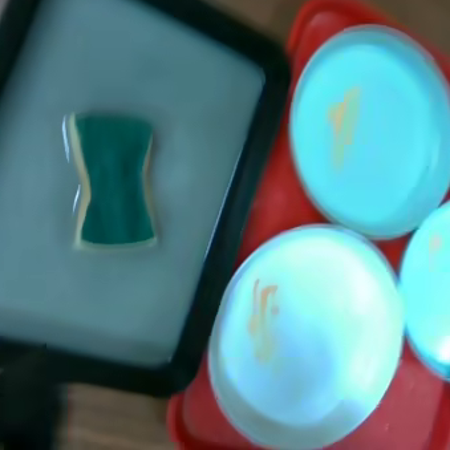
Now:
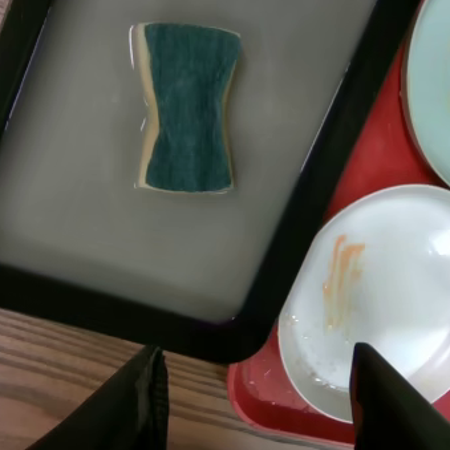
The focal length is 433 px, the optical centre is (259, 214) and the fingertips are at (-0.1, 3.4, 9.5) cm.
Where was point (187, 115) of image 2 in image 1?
[113, 184]
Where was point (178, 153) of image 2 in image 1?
[108, 214]
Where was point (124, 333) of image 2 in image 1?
[67, 379]
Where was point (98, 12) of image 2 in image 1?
[37, 109]
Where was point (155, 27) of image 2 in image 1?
[84, 118]
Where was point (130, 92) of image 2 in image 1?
[65, 169]
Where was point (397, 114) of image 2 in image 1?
[291, 172]
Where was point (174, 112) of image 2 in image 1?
[103, 182]
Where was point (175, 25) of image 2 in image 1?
[99, 116]
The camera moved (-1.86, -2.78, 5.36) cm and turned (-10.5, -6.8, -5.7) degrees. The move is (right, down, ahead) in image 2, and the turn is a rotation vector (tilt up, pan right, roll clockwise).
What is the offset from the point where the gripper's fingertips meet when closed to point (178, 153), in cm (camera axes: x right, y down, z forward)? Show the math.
In image 1: (108, 214)
Lens distortion: small
Corrected for the turn = (108, 214) rotated by (10.5, 6.8, 5.7) degrees = (166, 123)
Shift in y = 123 - 153 = -30 px
Pixels from centre = 123 - 214 = -91 px
Depth = (focal length * move down - pixels from centre * move ahead) / shift = (433 * (-2.78) - (-91) * 5.36) / (-30) = (-1203.74 - (-487.76)) / (-30) = -715.98 / (-30) = 23.9 cm
Right of the camera = (x - centre x) * depth / focal length = (178 - 259) * 23.9 / 433 = -4.5 cm
Down from the camera = (y - centre y) * depth / focal length = (153 - 214) * 23.9 / 433 = -3.4 cm
Offset = (right, down, depth) - fingertips = (-4.5, -3.4, 23.9) - (-0.1, 3.4, 9.5) = (-4.4, -6.8, 14.4) cm
Between the fingers? no
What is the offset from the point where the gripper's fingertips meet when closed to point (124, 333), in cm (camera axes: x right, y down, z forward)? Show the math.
In image 1: (67, 379)
Lens distortion: small
Corrected for the turn = (67, 379) rotated by (10.5, 6.8, 5.7) degrees = (123, 273)
Shift in y = 273 - 333 = -60 px
Pixels from centre = 273 - 214 = 59 px
Depth = (focal length * move down - pixels from centre * move ahead) / shift = (433 * (-2.78) - 59 * 5.36) / (-60) = (-1203.74 - 316.24) / (-60) = -1519.98 / (-60) = 25.3 cm
Right of the camera = (x - centre x) * depth / focal length = (124 - 259) * 25.3 / 433 = -7.9 cm
Down from the camera = (y - centre y) * depth / focal length = (333 - 214) * 25.3 / 433 = 7.0 cm
Offset = (right, down, depth) - fingertips = (-7.9, 7.0, 25.3) - (-0.1, 3.4, 9.5) = (-7.8, 3.6, 15.8) cm
Between the fingers? no
